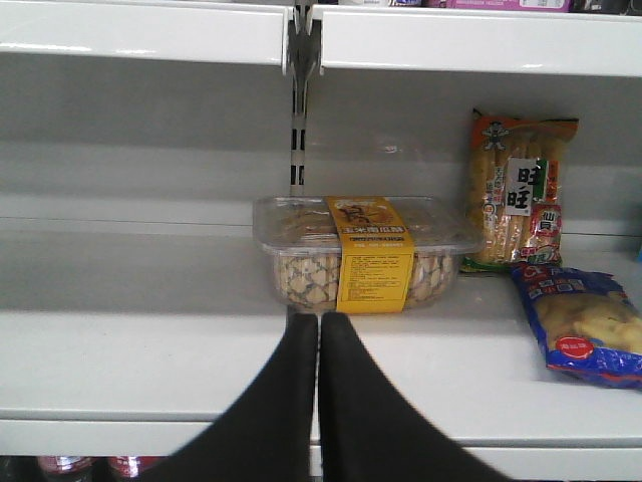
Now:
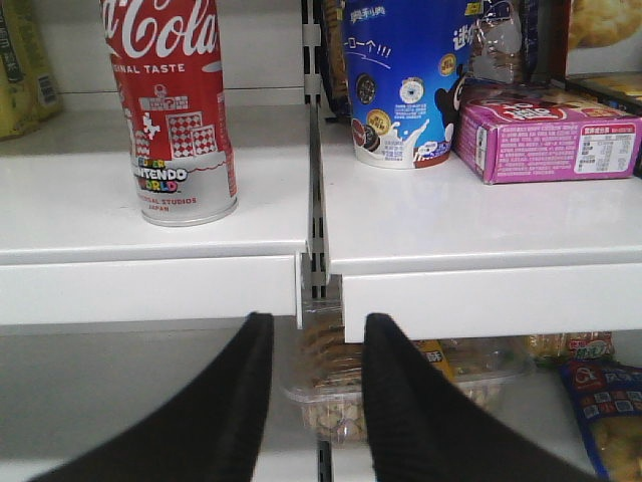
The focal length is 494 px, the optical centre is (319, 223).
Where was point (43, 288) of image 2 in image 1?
[68, 23]
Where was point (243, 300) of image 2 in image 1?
[234, 47]
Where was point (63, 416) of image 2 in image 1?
[46, 284]
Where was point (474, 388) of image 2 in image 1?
[432, 256]
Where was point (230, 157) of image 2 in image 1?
out of view
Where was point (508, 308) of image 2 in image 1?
[453, 49]
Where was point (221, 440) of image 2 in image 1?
on the gripper
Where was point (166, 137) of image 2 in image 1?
out of view
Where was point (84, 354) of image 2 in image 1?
[68, 245]
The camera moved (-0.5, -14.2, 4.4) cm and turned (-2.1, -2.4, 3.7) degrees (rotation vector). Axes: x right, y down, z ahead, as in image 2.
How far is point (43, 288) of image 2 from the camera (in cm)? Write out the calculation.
Match in image 1: (68, 23)
Lens distortion: small
Corrected for the turn = (68, 23) rotated by (2.1, 2.4, -3.7) degrees = (77, 22)
Disparity in y = 22 − 288 = -266 px
Pixels from centre = 22 − 223 = -201 px
Depth = (focal length × move down − pixels from centre × move ahead) / disparity = (494 × (-14.2) − (-201) × 4.4) / (-266) = (-7014.8 − (-884.4)) / (-266) = -6130.4 / (-266) = 23.0 cm
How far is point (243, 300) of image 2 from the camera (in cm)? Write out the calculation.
Match in image 1: (234, 47)
Lens distortion: small
Corrected for the turn = (234, 47) rotated by (2.1, 2.4, -3.7) degrees = (242, 33)
Disparity in y = 33 − 300 = -267 px
Pixels from centre = 33 − 223 = -190 px
Depth = (focal length × move down − pixels from centre × move ahead) / disparity = (494 × (-14.2) − (-190) × 4.4) / (-267) = (-7014.8 − (-836)) / (-267) = -6178.8 / (-267) = 23.1 cm
